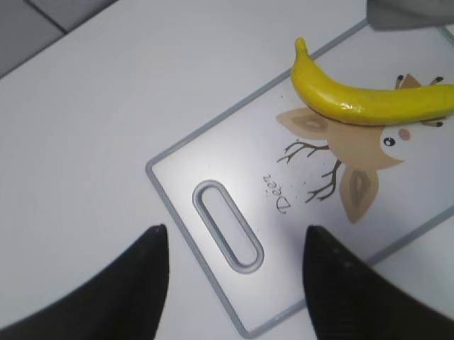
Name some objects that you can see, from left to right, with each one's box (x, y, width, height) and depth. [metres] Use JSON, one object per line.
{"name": "white cutting board", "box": [149, 28, 305, 309], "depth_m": 0.377}
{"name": "yellow banana", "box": [291, 38, 163, 87], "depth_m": 0.351}

